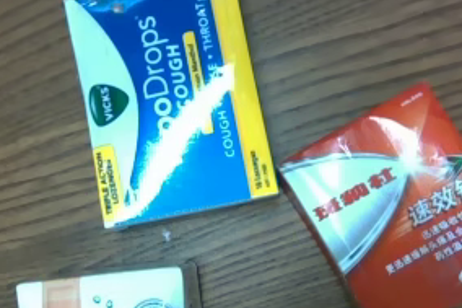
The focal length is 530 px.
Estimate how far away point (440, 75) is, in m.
0.245
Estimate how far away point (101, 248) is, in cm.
27.4
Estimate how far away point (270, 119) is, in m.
0.259
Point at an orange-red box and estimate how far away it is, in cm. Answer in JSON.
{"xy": [425, 242], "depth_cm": 21.4}
